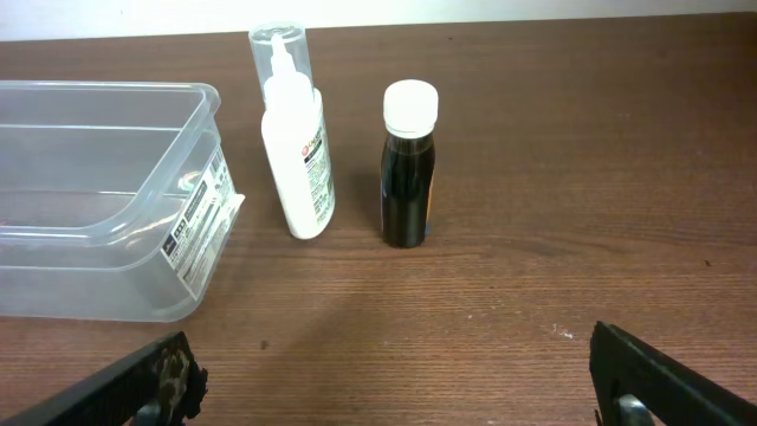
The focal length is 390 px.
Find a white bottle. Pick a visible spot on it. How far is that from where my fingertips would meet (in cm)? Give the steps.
Where the fingertips would meet: at (374, 352), depth ≈ 9.5 cm
White bottle: at (292, 126), depth ≈ 21.8 cm
Forward = object depth - fingertip depth = 21.8 - 9.5 = 12.3 cm
Right of the fingertips ≈ -4.7 cm
Down from the fingertips ≈ -8.3 cm
Straight-line distance = √(forward² + right² + down²) = √(12.3² + (-4.7)² + (-8.3)²) = 15.6 cm
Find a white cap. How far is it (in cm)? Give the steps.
Pixel: (411, 96)
Edge pixels: (411, 79), (411, 137)
Size in pixels = 137 - 79 = 58 px
Physical size ≈ 3.4 cm
Distance = focal length × physical size / size in pixels = 390 × 3.4 / 58 = 22.9 cm
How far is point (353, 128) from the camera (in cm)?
38.5
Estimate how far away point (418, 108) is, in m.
0.209
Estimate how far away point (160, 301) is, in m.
0.228
